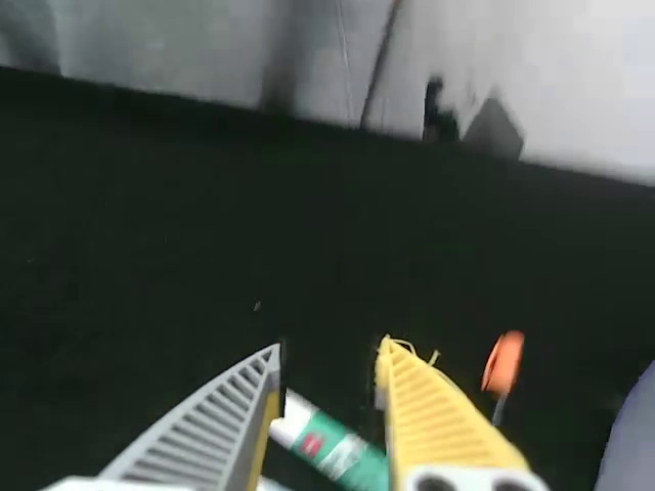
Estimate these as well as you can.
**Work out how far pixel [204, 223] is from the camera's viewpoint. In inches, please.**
12.3 inches

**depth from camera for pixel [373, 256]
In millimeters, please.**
327 millimeters

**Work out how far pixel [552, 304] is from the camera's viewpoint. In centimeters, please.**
33.5 centimeters

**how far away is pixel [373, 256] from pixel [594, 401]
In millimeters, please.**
165 millimeters

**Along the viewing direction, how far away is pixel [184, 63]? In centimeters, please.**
40.5 centimeters

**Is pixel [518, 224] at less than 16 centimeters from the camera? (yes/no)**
No

